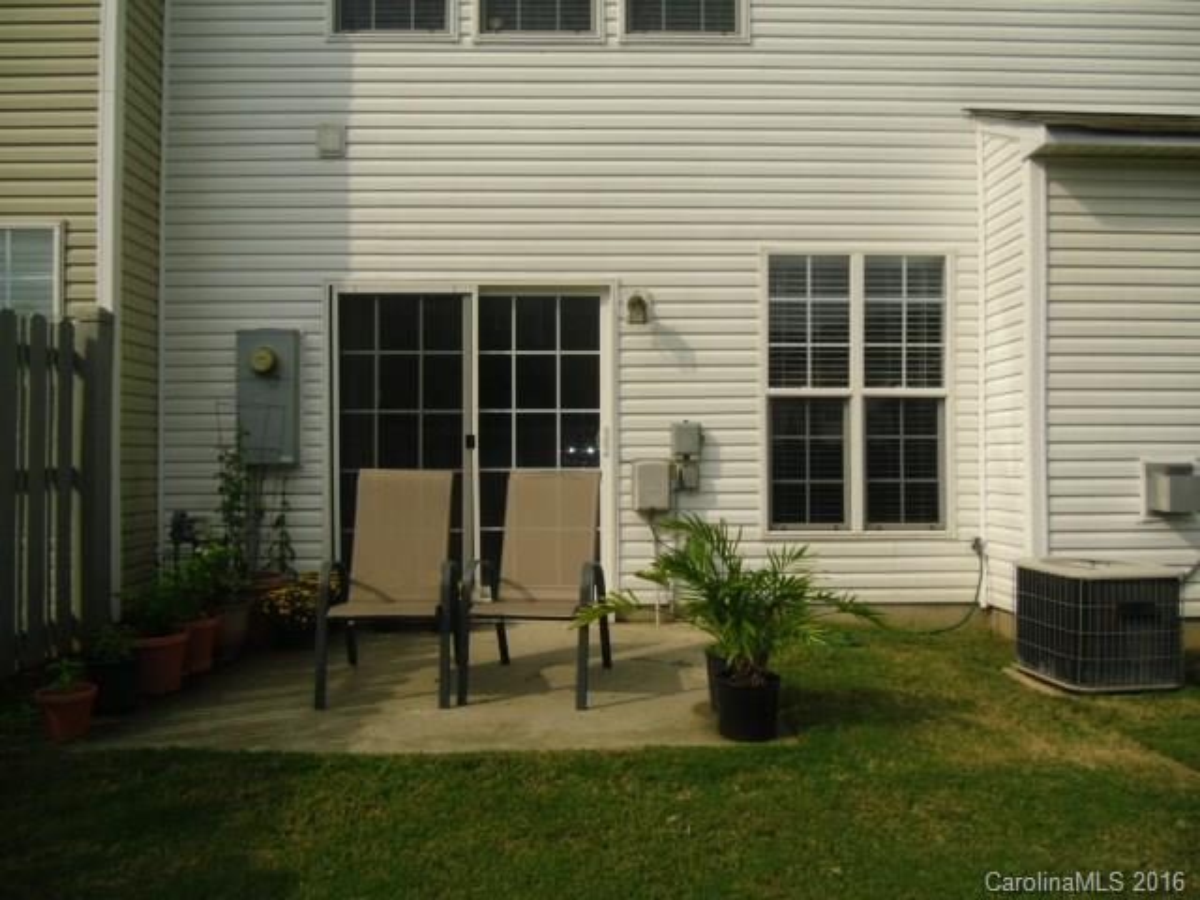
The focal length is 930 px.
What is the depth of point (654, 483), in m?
5.854
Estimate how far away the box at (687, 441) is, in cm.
593.1
